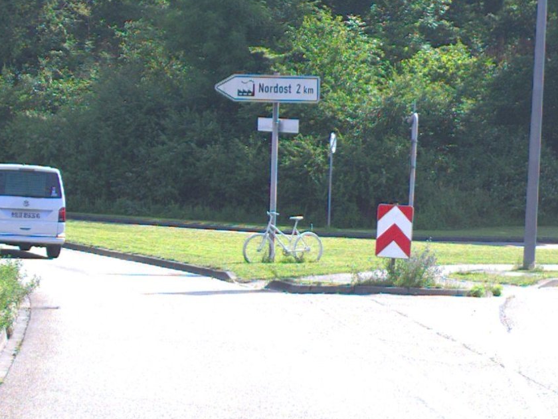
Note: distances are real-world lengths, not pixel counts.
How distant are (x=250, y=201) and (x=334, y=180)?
3.53m

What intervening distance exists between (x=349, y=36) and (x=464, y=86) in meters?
4.23

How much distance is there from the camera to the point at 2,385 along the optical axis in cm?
1829

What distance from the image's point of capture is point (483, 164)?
7471 centimetres

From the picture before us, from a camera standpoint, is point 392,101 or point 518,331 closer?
point 518,331

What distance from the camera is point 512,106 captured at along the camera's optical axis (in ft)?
253

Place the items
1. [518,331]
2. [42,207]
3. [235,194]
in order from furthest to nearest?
[235,194] → [42,207] → [518,331]

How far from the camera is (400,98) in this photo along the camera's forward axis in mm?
73096

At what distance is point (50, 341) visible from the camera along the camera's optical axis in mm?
23323

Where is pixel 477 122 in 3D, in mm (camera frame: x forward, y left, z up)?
(75486, -6596, 2864)

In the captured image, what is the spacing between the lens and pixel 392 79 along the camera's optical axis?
77.5m

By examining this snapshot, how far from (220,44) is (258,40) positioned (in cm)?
293

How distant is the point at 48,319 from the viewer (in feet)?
88.3

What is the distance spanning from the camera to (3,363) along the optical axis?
1909 centimetres

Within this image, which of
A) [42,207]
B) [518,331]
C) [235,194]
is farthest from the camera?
[235,194]

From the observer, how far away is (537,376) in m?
20.5

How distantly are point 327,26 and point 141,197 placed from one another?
8534mm

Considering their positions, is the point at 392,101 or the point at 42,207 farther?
the point at 392,101

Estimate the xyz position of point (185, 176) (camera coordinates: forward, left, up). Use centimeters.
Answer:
(7566, 311, 109)

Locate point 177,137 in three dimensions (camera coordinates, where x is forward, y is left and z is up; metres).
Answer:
(77.34, 3.43, 2.43)

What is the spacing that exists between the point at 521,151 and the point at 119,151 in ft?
44.7

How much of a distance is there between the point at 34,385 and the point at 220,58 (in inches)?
2384
